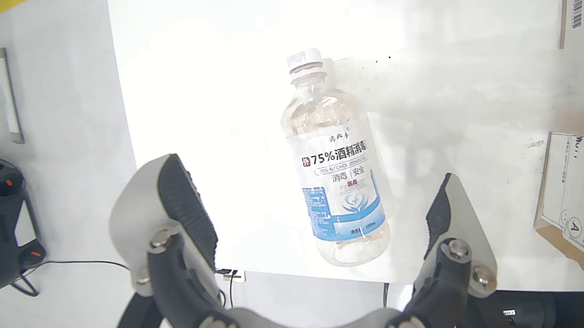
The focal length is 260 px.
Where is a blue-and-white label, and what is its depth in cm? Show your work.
Position in the image: (336, 163)
Edge pixels: (327, 128), (356, 237)
Apparent size = sqrt((356 - 327)^2 + (237 - 128)^2) = 113 px
Actual size: about 8.9 cm
Depth = focal length * actual size / apparent size = 260 * 8.9 / 113 = 20.5 cm
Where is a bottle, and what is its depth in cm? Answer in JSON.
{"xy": [327, 128], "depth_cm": 18.4}
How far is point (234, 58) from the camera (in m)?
0.255
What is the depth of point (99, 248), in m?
1.226
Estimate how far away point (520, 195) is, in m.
0.226
